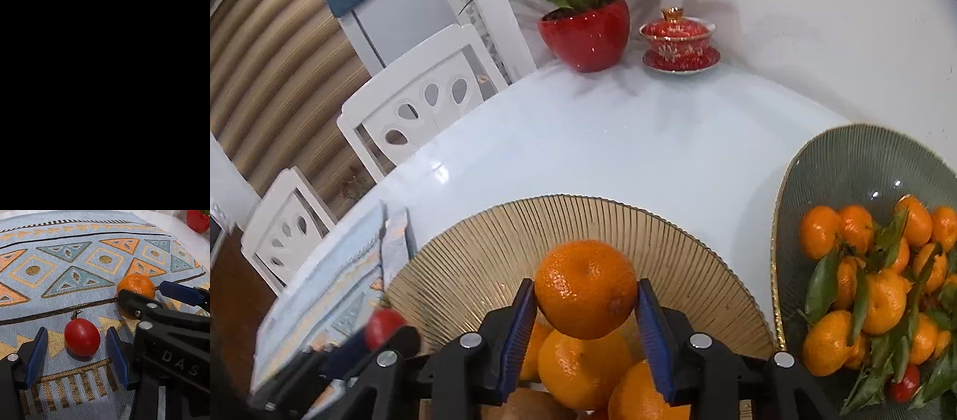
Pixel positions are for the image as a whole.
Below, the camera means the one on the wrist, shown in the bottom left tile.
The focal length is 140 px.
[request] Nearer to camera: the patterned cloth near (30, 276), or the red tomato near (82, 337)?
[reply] The red tomato.
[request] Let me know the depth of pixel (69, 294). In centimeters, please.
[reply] 14.8cm.
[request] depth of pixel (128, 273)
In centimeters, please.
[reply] 18.7cm.
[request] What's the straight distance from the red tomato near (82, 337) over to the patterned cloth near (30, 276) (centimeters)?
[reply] 10.1cm.
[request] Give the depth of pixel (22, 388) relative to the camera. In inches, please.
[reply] 2.4in.
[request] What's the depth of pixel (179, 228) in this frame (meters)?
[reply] 0.451m.
